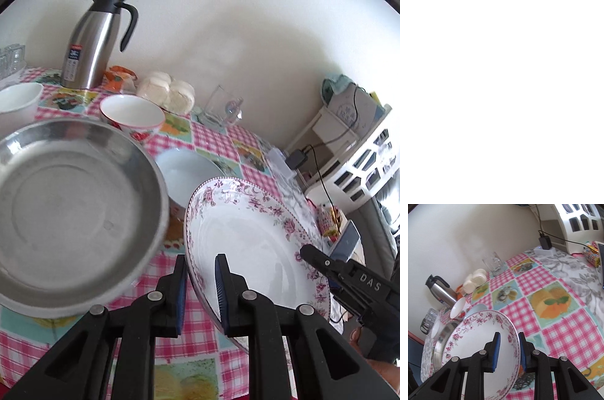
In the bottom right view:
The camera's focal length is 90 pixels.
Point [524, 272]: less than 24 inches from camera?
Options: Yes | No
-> Yes
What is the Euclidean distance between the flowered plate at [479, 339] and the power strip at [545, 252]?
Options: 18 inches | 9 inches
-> 18 inches
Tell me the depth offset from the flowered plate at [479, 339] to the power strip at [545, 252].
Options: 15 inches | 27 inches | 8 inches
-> 8 inches
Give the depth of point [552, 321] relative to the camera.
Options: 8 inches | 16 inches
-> 8 inches
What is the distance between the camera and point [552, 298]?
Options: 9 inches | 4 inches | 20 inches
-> 9 inches
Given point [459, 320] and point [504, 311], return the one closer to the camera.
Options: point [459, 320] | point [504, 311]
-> point [504, 311]
